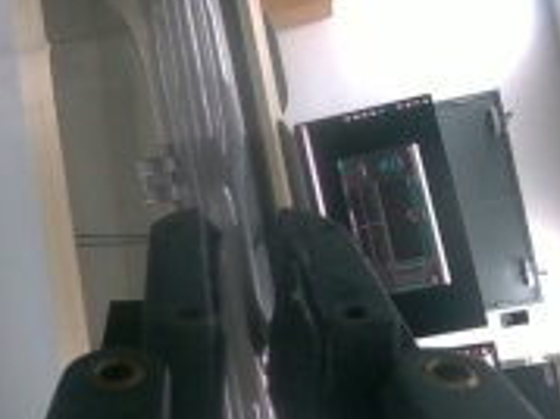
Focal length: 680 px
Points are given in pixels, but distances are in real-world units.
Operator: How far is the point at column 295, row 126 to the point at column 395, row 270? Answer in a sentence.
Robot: Between the point at column 295, row 126 and the point at column 395, row 270, the distance is 0.46 meters.
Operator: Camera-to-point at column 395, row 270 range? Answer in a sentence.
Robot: From the lens, the point at column 395, row 270 is about 1.77 meters away.
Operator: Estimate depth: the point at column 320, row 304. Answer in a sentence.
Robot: The depth of the point at column 320, row 304 is 0.08 meters.
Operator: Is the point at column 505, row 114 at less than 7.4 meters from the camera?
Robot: yes
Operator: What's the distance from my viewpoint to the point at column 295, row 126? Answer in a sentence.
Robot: In this image, the depth of the point at column 295, row 126 is roughly 1.86 meters.
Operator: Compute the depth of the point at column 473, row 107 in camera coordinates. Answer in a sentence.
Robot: The depth of the point at column 473, row 107 is 4.22 meters.
